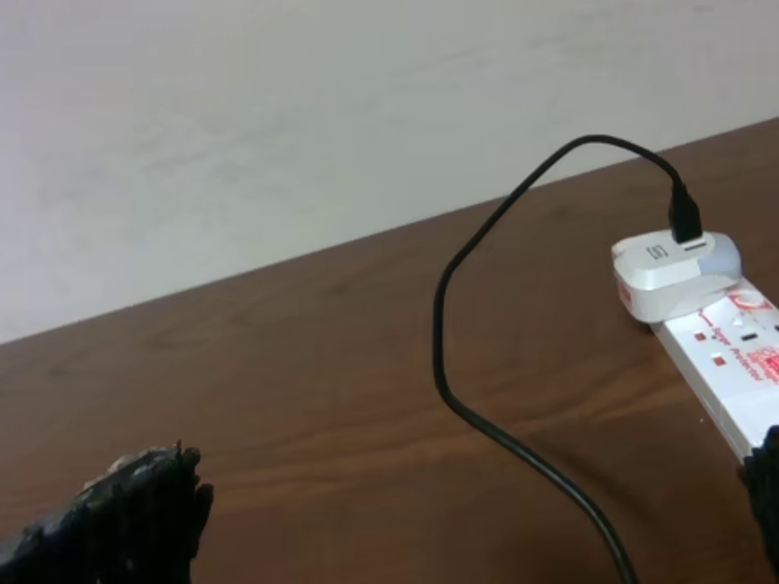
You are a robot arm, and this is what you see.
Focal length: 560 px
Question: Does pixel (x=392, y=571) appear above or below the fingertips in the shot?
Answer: below

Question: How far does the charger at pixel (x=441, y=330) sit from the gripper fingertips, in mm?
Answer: 321

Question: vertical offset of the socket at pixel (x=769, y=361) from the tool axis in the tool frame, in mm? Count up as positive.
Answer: -75

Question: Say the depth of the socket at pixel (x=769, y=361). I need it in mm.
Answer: 272

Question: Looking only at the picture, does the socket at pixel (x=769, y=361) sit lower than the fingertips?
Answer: no

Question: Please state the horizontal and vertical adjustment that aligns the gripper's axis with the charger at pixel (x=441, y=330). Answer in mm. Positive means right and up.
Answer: (-15, -131)

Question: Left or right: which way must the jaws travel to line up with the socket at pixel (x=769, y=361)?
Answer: right

